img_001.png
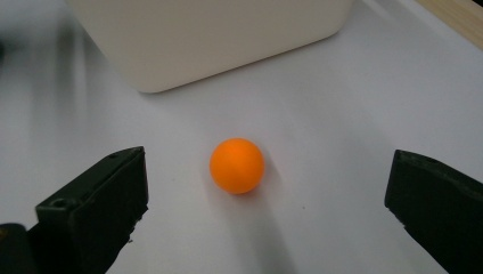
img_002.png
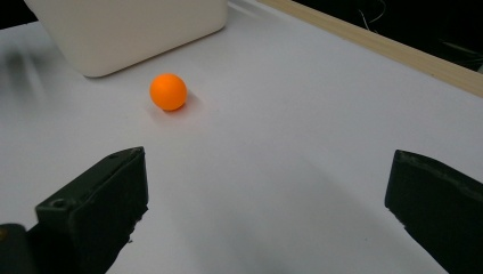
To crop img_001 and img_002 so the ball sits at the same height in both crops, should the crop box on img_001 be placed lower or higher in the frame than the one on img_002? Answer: lower
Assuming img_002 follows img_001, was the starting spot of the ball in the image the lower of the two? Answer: yes
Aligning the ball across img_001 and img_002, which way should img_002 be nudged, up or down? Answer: down
